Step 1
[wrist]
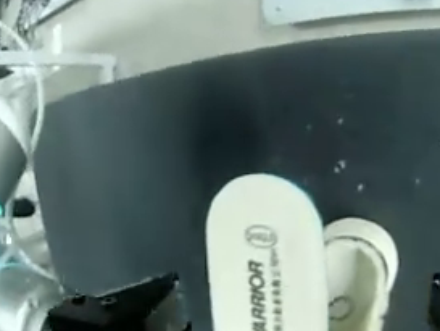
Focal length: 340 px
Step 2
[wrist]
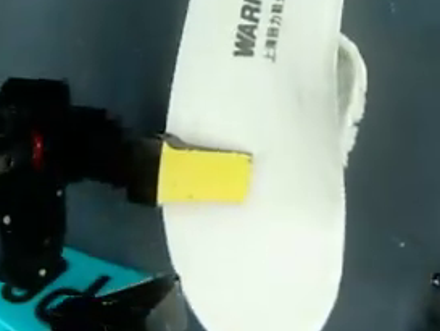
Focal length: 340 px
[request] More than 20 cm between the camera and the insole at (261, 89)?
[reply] no
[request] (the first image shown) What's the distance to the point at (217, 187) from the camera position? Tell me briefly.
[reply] I'd estimate 34.7 cm.
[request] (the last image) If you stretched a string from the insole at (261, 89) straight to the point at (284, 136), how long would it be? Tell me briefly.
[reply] I'd say 2.2 cm.
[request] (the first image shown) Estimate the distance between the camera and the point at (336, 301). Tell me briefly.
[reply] It's roughly 28.3 cm from the lens.
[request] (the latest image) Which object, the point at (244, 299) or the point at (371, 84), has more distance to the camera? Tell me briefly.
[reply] The point at (371, 84), by depth.
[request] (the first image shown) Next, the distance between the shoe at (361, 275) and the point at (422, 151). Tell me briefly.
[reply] Somewhere around 11.1 cm.
